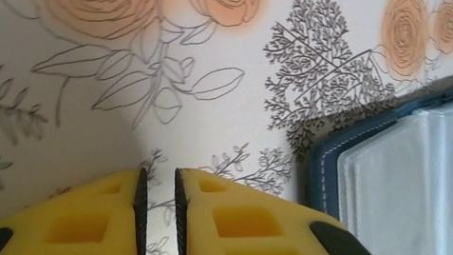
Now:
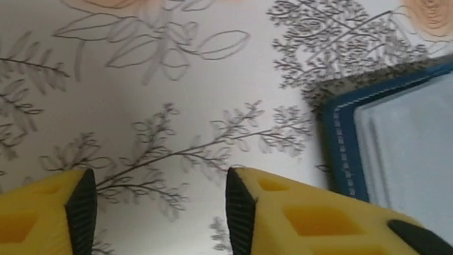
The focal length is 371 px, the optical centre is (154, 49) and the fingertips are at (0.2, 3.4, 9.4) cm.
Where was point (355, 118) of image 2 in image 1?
[338, 164]
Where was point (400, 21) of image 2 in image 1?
[376, 60]
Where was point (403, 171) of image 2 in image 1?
[371, 216]
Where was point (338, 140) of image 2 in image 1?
[322, 188]
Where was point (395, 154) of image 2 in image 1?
[367, 199]
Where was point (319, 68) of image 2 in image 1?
[304, 107]
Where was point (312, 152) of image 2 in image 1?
[289, 195]
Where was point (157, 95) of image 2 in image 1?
[145, 141]
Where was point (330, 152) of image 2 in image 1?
[311, 199]
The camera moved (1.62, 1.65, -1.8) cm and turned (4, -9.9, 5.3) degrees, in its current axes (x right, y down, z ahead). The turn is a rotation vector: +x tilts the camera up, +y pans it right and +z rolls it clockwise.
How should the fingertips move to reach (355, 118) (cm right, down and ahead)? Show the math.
In image 1: (338, 164)
Lens distortion: small
Corrected for the turn = (338, 164) rotated by (-4, 9.9, -5.3) degrees = (446, 185)
Disparity in x = 446 − 355 = 91 px
Pixels from centre = 446 − 154 = 292 px
Depth = (focal length × move right − pixels from centre × move ahead) / disparity = (371 × 1.62 − 292 × (-1.8)) / 91 = (601.02 − (-525.6)) / 91 = 1126.62 / 91 = 12.4 cm
Right of the camera = (x − centre x) × depth / focal length = (355 − 154) × 12.4 / 371 = 6.7 cm
Down from the camera = (y − centre y) × depth / focal length = (118 − 49) × 12.4 / 371 = 2.3 cm
Offset = (right, down, depth) − fingertips = (6.7, 2.3, 12.4) − (0.2, 3.4, 9.4) = (6.5, -1.1, 3.0) cm
Would the fingertips close on that exact spot? no
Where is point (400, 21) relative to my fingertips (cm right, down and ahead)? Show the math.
In image 1: (376, 60)
Lens distortion: small
Corrected for the turn = (376, 60) rotated by (-4, 9.9, -5.3) degrees = (476, 63)
Disparity in x = 476 − 400 = 76 px
Pixels from centre = 476 − 154 = 322 px
Depth = (focal length × move right − pixels from centre × move ahead) / disparity = (371 × 1.62 − 322 × (-1.8)) / 76 = (601.02 − (-579.6)) / 76 = 1180.62 / 76 = 15.5 cm
Right of the camera = (x − centre x) × depth / focal length = (400 − 154) × 15.5 / 371 = 10.3 cm
Down from the camera = (y − centre y) × depth / focal length = (21 − 49) × 15.5 / 371 = -1.2 cm
Offset = (right, down, depth) − fingertips = (10.3, -1.2, 15.5) − (0.2, 3.4, 9.4) = (10.1, -4.6, 6.1) cm
Would the fingertips close on that exact spot? no
